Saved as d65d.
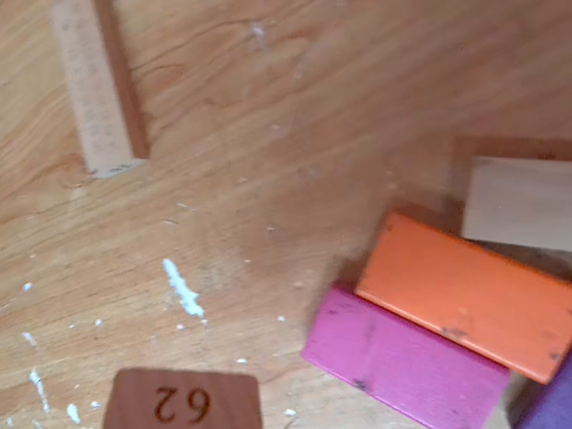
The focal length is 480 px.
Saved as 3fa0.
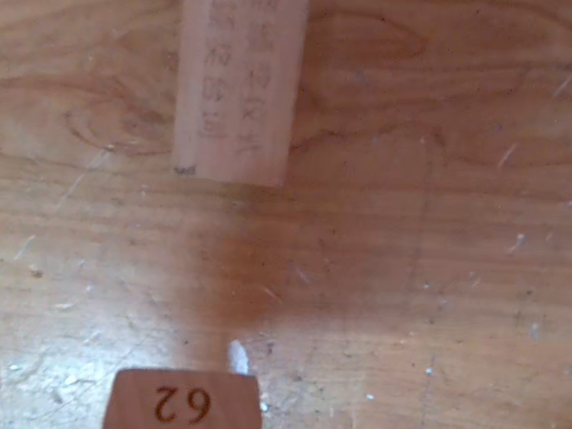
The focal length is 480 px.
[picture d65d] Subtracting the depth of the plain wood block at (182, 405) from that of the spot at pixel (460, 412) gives 9.9 centimetres.
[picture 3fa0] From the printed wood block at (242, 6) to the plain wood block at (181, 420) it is 7.2 centimetres.
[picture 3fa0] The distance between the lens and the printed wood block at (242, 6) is 9.6 centimetres.
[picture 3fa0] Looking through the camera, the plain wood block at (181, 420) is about 6.6 centimetres away.
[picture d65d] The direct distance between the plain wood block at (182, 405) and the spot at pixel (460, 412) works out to 12.7 centimetres.
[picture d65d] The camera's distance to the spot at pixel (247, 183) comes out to 19.8 centimetres.
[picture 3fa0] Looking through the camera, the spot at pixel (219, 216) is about 11.8 centimetres away.
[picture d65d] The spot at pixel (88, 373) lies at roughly 22.0 centimetres from the camera.
